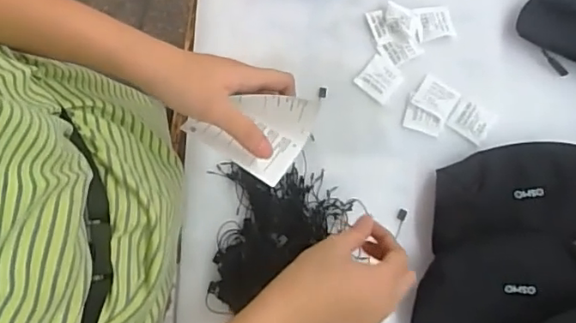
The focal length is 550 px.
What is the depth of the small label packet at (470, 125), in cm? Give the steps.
Edges: (452, 110), (489, 133)
Physical size ≈ 4.4 cm
Apparent size = √((489 − 452)² + (133 − 110)²) = 44 px
Depth = focal length × physical size / apparent size = 550 × 4.4 / 44 = 55.0 cm
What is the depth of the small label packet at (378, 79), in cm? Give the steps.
Edges: (393, 63), (366, 95)
Physical size ≈ 4.4 cm
Apparent size = √((393 − 366)² + (95 − 63)²) = 42 px
Depth = focal length × physical size / apparent size = 550 × 4.4 / 42 = 57.6 cm
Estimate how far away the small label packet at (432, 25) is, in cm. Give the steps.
Edges: (430, 7), (439, 40)
Physical size ≈ 3.7 cm
Apparent size = √((439 − 430)² + (40 − 7)²) = 34 px
Depth = focal length × physical size / apparent size = 550 × 3.7 / 34 = 59.9 cm
